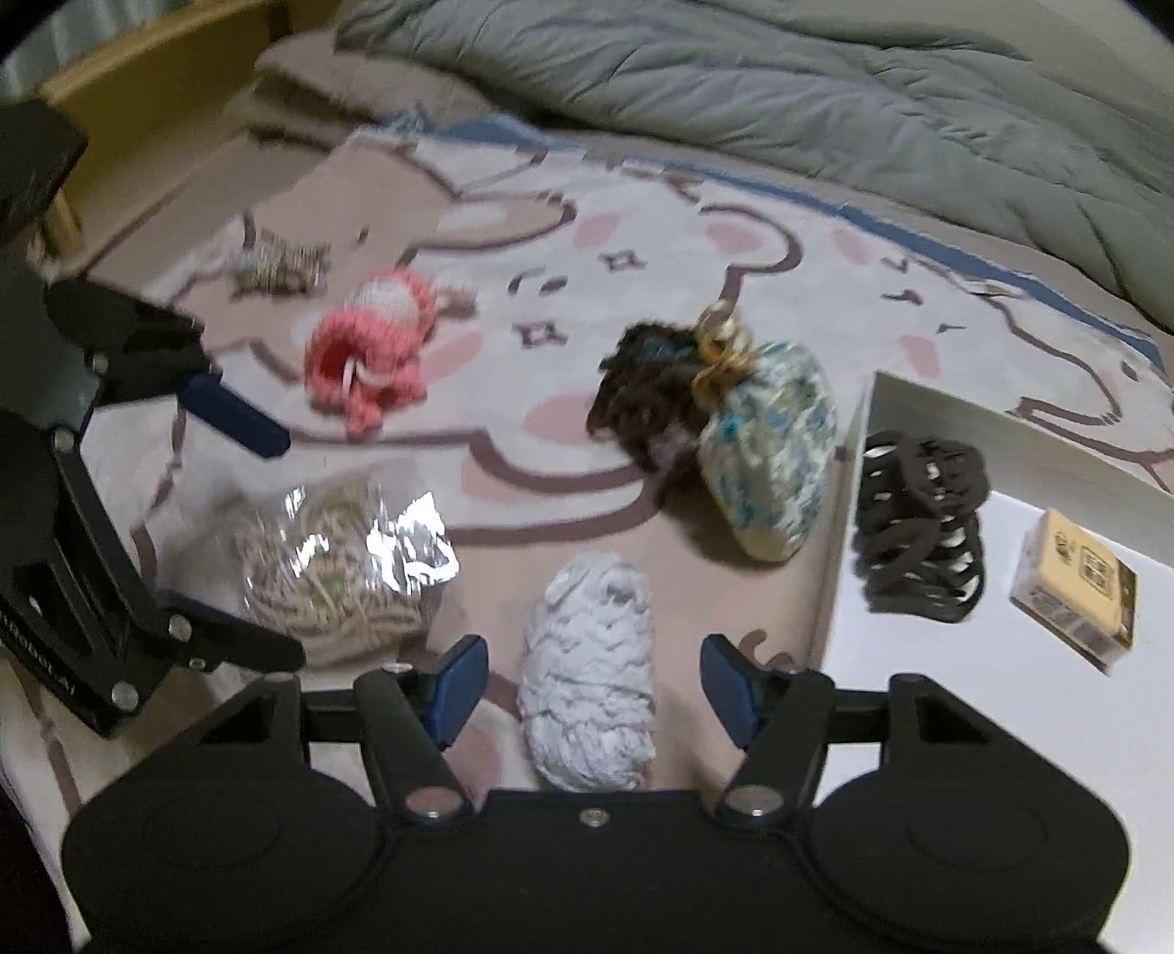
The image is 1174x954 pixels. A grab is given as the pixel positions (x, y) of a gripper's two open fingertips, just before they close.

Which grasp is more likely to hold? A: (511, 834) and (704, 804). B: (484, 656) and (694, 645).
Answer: B

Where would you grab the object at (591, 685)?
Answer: [[498, 681], [681, 682]]

